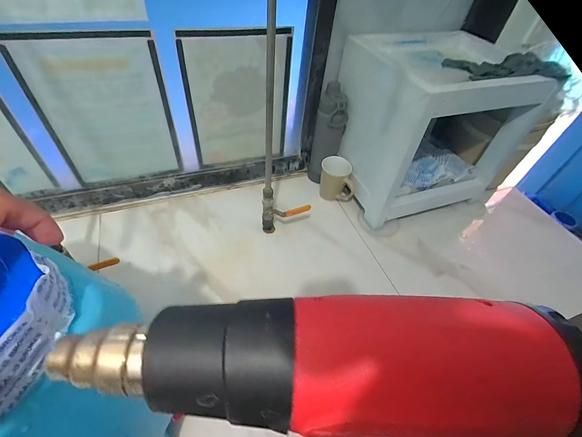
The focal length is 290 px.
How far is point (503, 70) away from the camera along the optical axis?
2.067 ft

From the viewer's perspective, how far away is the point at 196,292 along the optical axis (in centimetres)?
61.3

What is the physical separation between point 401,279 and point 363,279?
0.294ft

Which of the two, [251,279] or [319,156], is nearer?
[251,279]

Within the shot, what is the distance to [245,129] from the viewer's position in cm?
72.1

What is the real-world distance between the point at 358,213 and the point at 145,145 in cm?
55.1

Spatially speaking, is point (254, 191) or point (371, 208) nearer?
point (371, 208)

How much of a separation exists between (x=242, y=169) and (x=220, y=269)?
0.291 metres

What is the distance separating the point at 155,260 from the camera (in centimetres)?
64.7

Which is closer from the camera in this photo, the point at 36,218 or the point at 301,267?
the point at 36,218

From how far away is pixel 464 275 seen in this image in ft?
2.196

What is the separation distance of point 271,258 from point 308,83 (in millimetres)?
419

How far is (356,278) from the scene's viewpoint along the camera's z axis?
646 millimetres

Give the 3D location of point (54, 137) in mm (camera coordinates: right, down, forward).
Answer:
(-472, -161, 581)

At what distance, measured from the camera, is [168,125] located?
25.55 inches

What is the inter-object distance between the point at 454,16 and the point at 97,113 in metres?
0.876

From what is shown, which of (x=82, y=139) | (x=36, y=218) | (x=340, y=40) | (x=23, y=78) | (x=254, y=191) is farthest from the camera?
(x=254, y=191)

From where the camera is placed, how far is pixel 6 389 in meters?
0.149

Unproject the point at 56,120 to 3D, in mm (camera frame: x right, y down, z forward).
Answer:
(-453, -188, 562)

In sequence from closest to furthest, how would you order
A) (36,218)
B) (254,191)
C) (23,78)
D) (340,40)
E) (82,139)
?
(36,218) → (23,78) → (82,139) → (340,40) → (254,191)

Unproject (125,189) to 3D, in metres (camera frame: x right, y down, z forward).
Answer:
(-0.407, -0.071, 0.714)

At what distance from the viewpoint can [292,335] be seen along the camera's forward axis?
13.8cm

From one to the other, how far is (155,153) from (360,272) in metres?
0.549
